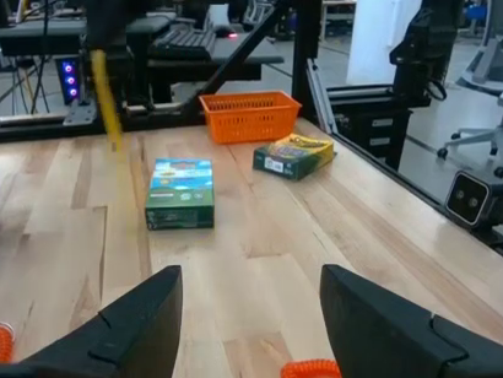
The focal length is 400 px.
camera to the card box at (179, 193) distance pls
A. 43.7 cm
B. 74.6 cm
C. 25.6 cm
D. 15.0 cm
A. 43.7 cm
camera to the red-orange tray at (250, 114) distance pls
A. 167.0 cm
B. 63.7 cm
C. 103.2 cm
B. 63.7 cm
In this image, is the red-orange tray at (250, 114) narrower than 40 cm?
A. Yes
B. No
A. Yes
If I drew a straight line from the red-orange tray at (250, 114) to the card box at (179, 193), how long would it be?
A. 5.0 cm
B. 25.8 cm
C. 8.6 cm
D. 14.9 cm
B. 25.8 cm
